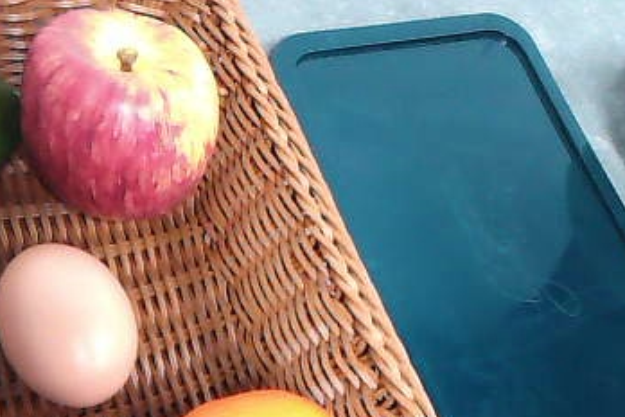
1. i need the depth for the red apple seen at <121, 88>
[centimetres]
The red apple seen at <121, 88> sits about 28.1 centimetres away.
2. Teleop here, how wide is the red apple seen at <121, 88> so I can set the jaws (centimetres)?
6.8 centimetres wide.
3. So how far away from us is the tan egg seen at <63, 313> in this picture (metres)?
The depth is 0.272 metres.
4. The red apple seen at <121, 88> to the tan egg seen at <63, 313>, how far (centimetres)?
approx 7.9 centimetres
